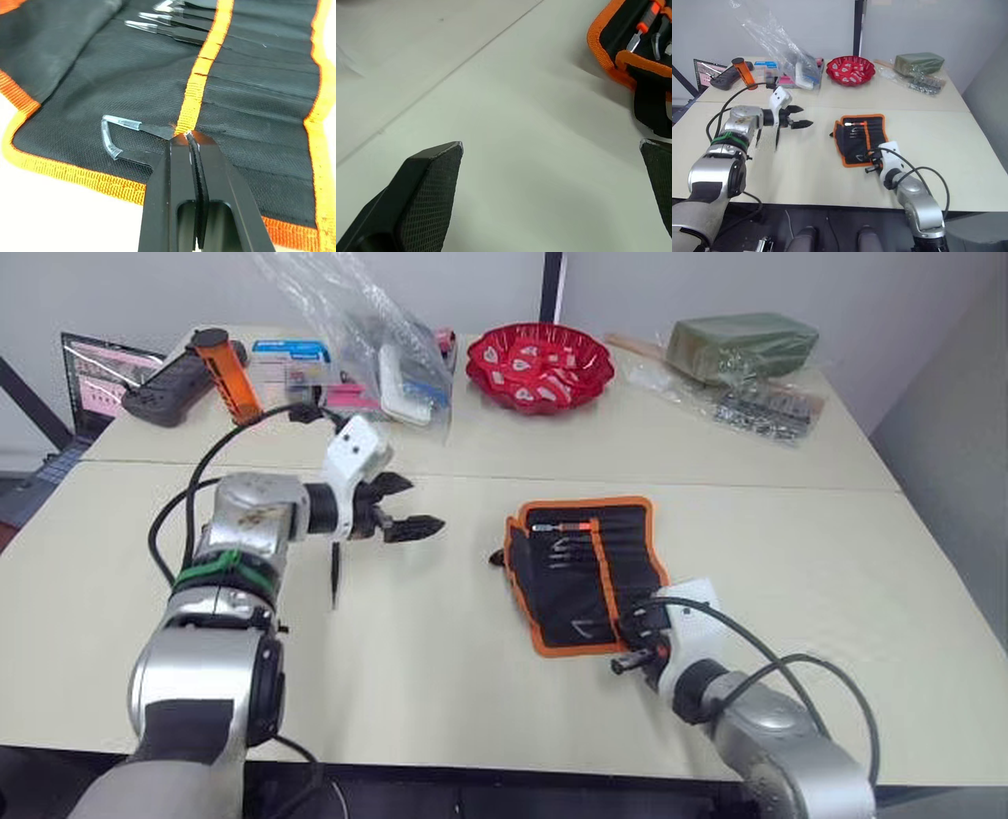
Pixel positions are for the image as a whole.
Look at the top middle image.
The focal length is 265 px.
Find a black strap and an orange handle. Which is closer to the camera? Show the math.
Black strap: pixel (652, 109), depth ≈ 18.0 cm
Orange handle: pixel (643, 25), depth ≈ 20.9 cm
Comparison: 18.0 < 20.9
Closer to the camera: black strap
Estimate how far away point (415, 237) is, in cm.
6.2
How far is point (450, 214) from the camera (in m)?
0.089
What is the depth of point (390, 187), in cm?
6.4
